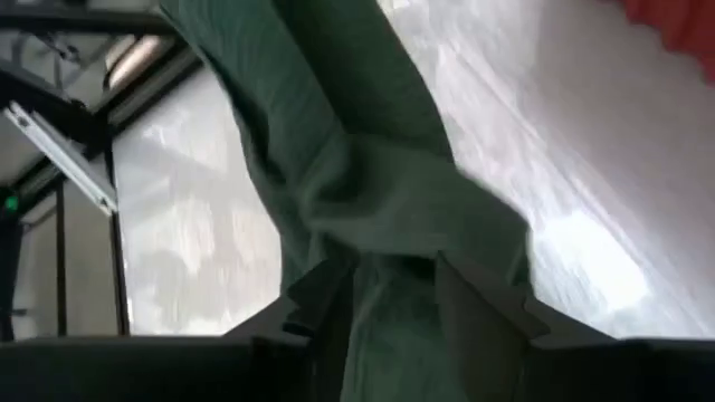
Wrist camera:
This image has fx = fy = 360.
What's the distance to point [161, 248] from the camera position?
Close to 38.6 cm.
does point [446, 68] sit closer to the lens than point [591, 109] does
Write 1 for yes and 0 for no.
0
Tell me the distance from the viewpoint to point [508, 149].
Maybe 26.1 cm.
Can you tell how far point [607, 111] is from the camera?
It's about 24.0 cm away.
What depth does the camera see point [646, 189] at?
21.7 cm, roughly.
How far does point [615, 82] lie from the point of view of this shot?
Somewhere near 24.3 cm.
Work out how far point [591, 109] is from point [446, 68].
Straight line: 11.5 cm.
